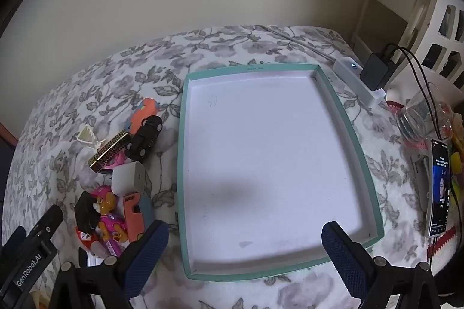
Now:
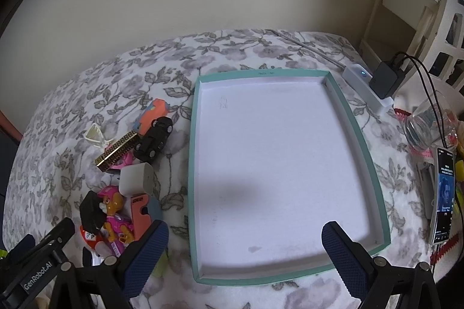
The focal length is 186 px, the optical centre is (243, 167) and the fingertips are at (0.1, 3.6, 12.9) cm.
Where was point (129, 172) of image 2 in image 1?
[120, 172]
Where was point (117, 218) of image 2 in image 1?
[110, 218]
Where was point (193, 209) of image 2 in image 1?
[183, 206]
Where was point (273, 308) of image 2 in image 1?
[266, 303]
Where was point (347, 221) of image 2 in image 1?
[340, 215]
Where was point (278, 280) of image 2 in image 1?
[270, 275]
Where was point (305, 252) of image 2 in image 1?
[297, 246]
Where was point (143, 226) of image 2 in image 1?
[136, 224]
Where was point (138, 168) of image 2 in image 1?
[129, 167]
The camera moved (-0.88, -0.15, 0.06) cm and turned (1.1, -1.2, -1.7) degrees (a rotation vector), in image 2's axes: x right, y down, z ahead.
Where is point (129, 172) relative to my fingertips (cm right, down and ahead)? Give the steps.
In image 1: (120, 172)
Lens distortion: too large to triangulate
Depth ≈ 21.4 cm
Right of the camera ≈ -15.3 cm
Down from the camera ≈ 0.7 cm
From the fingertips = (right, down, depth) - fingertips = (-15.3, 0.7, 21.4) - (0.1, 3.6, 12.9) = (-15.4, -2.9, 8.5) cm
If I closed now, would that point be between the fingertips? no
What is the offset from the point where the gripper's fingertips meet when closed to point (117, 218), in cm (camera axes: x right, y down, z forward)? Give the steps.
In image 1: (110, 218)
Lens distortion: too large to triangulate
Depth ≈ 19.2 cm
Right of the camera ≈ -16.3 cm
Down from the camera ≈ 6.7 cm
From the fingertips = (right, down, depth) - fingertips = (-16.3, 6.7, 19.2) - (0.1, 3.6, 12.9) = (-16.4, 3.1, 6.3) cm
If I closed now, would that point be between the fingertips? no
